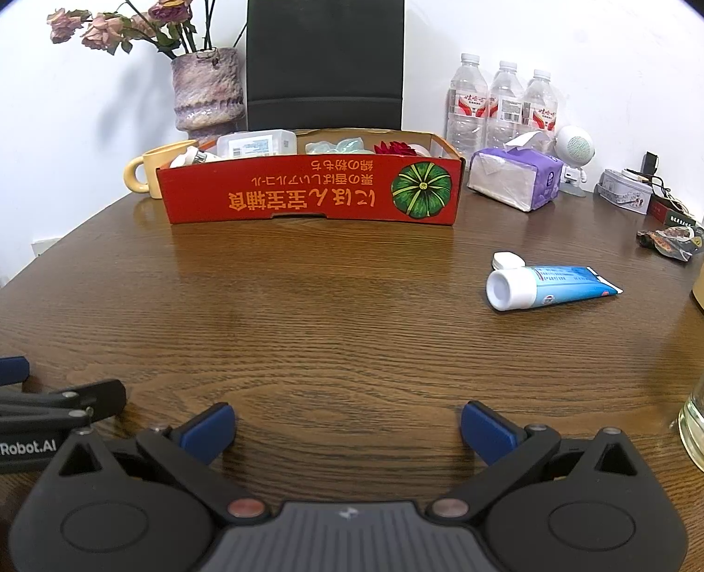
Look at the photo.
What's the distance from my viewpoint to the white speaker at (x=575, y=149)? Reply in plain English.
As far as I can tell, the white speaker at (x=575, y=149) is 499 millimetres from the camera.
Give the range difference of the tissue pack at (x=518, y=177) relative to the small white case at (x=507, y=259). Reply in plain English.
Along the depth axis, the tissue pack at (x=518, y=177) lies beyond the small white case at (x=507, y=259) by 129 millimetres.
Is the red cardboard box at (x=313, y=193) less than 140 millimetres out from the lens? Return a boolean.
False
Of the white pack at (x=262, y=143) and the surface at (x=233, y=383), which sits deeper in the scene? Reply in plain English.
Of the white pack at (x=262, y=143) and the surface at (x=233, y=383), the one with the larger depth is the white pack at (x=262, y=143).
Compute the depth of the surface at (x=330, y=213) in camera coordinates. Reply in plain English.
The surface at (x=330, y=213) is at a depth of 348 millimetres.
